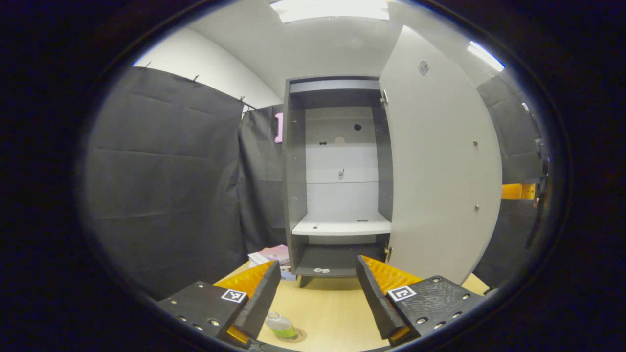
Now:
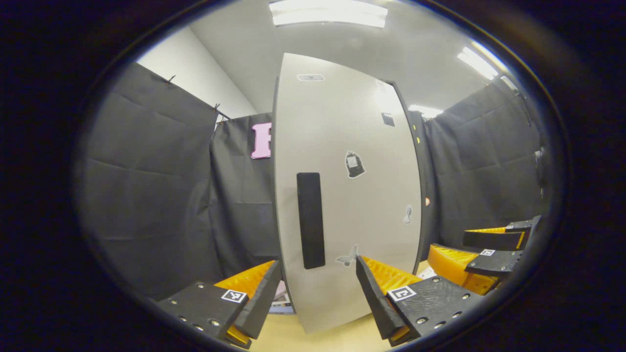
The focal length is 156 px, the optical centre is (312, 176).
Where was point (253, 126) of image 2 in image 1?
[276, 114]
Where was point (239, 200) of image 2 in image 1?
[263, 178]
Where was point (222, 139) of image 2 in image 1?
[249, 126]
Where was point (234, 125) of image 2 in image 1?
[258, 114]
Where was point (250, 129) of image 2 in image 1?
[273, 117]
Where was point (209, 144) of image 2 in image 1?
[237, 131]
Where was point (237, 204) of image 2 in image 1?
[262, 181]
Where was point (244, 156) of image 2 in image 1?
[268, 141]
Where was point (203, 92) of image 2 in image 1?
[228, 87]
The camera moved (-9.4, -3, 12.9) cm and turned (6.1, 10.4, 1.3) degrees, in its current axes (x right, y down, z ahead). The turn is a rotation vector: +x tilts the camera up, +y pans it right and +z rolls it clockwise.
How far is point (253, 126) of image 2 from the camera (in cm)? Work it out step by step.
Match in image 1: (276, 114)
Lens distortion: too large to triangulate
Estimated depth ≈ 111.8 cm
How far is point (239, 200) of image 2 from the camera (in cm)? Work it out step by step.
Match in image 1: (263, 178)
Lens distortion: too large to triangulate
Estimated depth ≈ 93.1 cm
